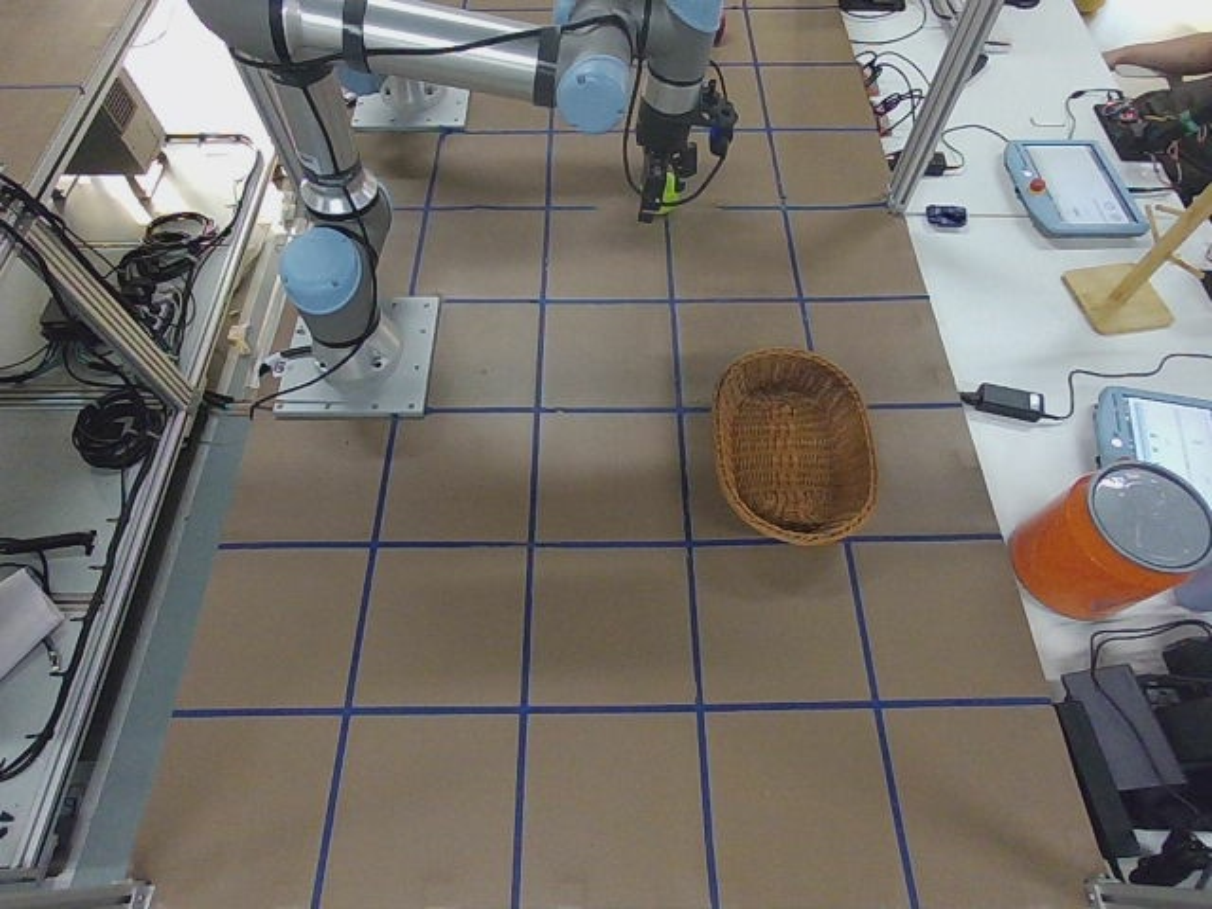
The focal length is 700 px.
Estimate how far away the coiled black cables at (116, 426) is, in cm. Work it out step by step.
Edge pixels: (97, 464), (135, 388)
Real size ≈ 22.4 cm
Size in pixels = √((135 - 97)² + (464 - 388)²) = 85 px
Depth = focal length · real size / size in pixels = 700 · 22.4 / 85 = 184.5 cm
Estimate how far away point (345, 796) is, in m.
0.895
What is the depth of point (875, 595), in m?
1.022
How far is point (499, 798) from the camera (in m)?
0.894
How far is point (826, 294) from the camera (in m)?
1.304
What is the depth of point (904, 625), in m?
0.999
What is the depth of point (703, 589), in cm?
102.5
